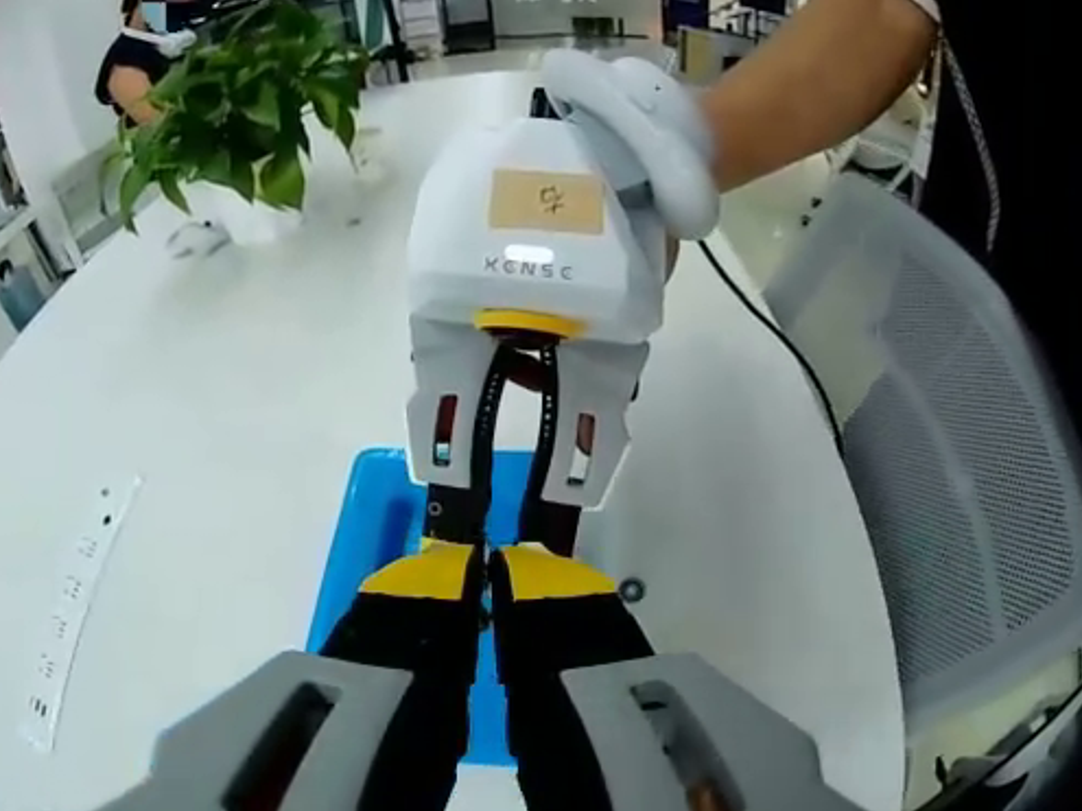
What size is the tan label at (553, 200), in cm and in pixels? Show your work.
Real span ≈ 2.5 cm
Edge pixels: (491, 197), (602, 204)
Span in pixels = √((602 - 491)² + (204 - 197)²) = 111 px
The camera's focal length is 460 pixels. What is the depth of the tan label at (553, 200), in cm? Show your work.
Depth = focal length · real span / span in pixels = 460 · 2.5 / 111 = 10.4 cm
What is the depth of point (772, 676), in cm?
16.7
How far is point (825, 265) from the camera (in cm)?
34.8
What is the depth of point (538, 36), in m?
5.314
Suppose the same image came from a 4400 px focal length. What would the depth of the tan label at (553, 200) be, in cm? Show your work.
Depth = focal length · real span / span in pixels = 4400 · 2.5 / 111 = 99.1 cm
